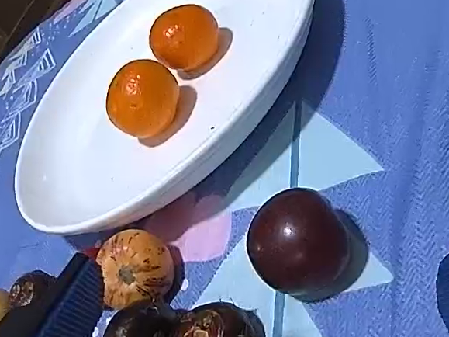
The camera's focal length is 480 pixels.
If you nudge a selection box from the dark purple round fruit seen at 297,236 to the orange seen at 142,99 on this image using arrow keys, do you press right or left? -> left
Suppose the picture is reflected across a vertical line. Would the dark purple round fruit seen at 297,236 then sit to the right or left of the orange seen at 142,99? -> left
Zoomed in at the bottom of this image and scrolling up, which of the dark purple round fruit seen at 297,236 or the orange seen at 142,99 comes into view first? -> the dark purple round fruit
